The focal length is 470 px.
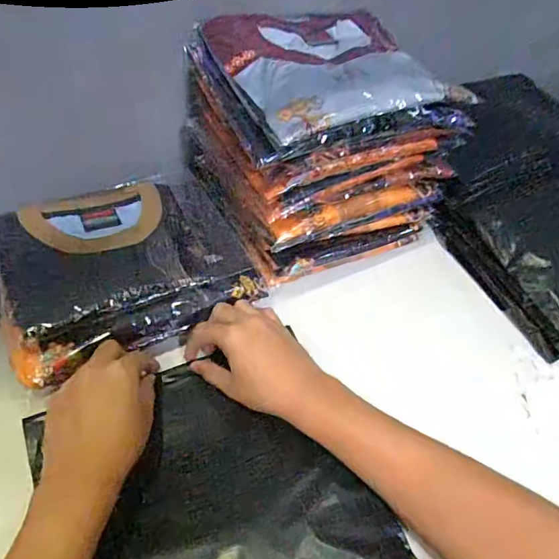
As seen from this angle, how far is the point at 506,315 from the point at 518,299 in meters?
0.025

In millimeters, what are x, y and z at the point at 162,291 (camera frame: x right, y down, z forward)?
(-119, 12, 479)

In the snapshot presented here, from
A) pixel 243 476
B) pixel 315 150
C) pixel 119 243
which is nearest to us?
pixel 243 476

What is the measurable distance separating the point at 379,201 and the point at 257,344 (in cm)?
22.7

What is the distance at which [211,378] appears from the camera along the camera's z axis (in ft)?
1.536

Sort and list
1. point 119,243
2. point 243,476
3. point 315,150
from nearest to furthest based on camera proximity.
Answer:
point 243,476
point 315,150
point 119,243

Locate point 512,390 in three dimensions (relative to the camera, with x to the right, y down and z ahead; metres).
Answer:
(0.251, 0.119, 0.506)

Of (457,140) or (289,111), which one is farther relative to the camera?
(457,140)

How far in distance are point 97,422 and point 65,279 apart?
163 millimetres

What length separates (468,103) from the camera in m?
0.483

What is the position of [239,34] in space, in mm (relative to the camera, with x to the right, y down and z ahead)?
(-43, -265, 506)

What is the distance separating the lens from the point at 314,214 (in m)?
0.505

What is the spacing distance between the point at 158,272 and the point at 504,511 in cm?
36.9

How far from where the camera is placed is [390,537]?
0.384 meters

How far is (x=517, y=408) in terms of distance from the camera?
0.499 m

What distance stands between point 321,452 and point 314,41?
0.421 meters

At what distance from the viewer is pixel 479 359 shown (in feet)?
1.755

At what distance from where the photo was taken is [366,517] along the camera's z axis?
38.8 centimetres

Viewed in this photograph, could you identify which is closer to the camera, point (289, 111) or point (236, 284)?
point (289, 111)

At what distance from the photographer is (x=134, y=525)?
0.377 m

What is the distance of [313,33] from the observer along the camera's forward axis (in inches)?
20.63

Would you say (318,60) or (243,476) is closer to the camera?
(243,476)

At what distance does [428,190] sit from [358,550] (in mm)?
398
